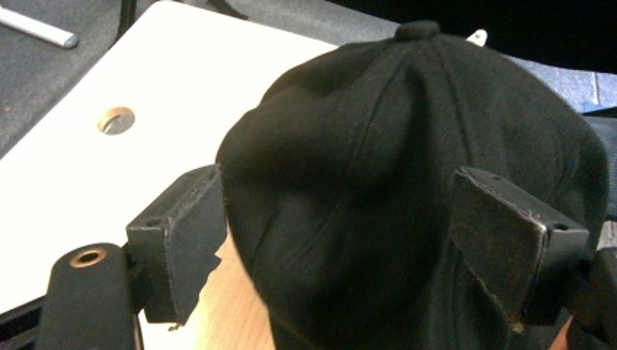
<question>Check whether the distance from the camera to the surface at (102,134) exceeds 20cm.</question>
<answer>Yep</answer>
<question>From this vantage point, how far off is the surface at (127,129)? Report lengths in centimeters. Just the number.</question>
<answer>41.8</answer>
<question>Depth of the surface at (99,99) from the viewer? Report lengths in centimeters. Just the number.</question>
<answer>43.4</answer>
